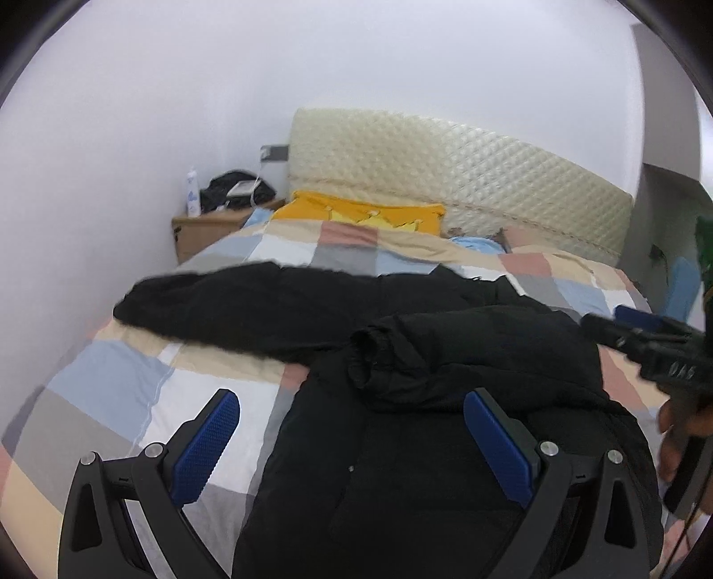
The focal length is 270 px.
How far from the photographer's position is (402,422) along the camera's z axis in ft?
0.957

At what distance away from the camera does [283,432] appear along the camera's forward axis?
24.8 cm

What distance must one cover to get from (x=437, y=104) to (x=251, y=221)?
0.954 metres

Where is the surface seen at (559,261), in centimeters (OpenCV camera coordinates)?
(75.9, -18.1, 78.2)

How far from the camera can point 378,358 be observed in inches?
12.44

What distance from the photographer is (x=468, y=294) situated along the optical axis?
0.551m

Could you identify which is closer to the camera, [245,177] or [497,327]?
[497,327]

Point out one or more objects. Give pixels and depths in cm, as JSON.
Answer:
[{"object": "orange pillow", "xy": [361, 216], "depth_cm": 92.1}, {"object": "wooden nightstand", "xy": [205, 231], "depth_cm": 100.3}, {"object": "checked quilt", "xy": [133, 401], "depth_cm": 28.9}, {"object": "quilted cream headboard", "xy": [468, 178], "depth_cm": 98.4}, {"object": "large black padded jacket", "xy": [445, 467], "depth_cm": 23.3}]

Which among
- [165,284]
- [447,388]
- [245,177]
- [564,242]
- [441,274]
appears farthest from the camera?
[245,177]

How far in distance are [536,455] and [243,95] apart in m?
1.639

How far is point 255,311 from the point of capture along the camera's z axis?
1.402 ft

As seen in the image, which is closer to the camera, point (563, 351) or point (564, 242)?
point (563, 351)

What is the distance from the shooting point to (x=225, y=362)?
1.263 feet

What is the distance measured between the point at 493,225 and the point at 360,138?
68.2 cm

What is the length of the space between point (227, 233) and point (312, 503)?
1045 mm

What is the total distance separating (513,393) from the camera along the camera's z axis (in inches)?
11.35

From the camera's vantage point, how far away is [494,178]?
3.131ft

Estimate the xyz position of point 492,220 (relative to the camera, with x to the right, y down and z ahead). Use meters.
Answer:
(0.607, -0.393, 1.036)
